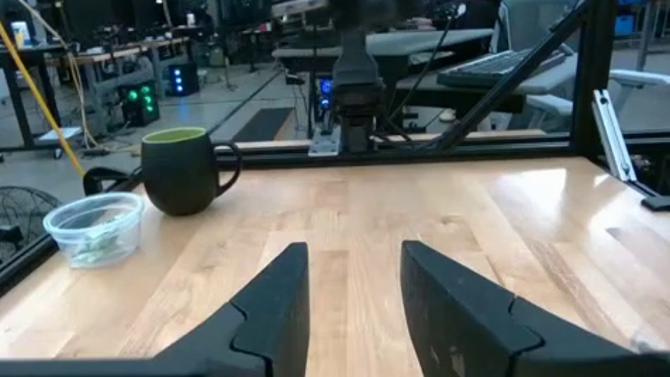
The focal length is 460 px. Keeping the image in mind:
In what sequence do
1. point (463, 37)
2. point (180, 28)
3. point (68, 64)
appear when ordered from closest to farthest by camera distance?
1. point (463, 37)
2. point (68, 64)
3. point (180, 28)

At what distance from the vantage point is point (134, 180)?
28.67 inches

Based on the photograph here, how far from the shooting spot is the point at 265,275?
0.09m

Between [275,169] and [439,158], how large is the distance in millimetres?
271

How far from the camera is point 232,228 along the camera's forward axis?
0.56 meters

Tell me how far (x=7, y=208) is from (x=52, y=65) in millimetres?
2400

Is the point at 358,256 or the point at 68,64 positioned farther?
the point at 68,64

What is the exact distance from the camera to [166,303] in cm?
42.2

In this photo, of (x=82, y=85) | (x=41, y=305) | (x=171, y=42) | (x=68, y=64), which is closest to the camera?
(x=41, y=305)

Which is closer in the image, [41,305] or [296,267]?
[296,267]

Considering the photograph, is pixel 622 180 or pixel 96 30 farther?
pixel 96 30

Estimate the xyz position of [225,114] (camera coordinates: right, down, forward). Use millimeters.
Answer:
(-979, -660, 4003)

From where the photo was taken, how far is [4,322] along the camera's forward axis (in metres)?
0.40

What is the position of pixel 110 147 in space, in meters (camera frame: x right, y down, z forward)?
(-1.856, -0.342, 3.640)

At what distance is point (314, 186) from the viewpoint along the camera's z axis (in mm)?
678

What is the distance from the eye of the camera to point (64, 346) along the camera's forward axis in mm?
370

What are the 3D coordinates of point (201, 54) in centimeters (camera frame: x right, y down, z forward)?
(-152.9, -153.9, 509.1)

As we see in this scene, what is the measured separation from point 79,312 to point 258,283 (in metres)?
0.41

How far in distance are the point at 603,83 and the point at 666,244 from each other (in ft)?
1.00

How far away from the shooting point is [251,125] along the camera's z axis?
11.660ft

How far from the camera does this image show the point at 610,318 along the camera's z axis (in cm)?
37.5

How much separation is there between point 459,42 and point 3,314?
3.810 ft

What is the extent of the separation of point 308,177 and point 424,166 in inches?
7.22
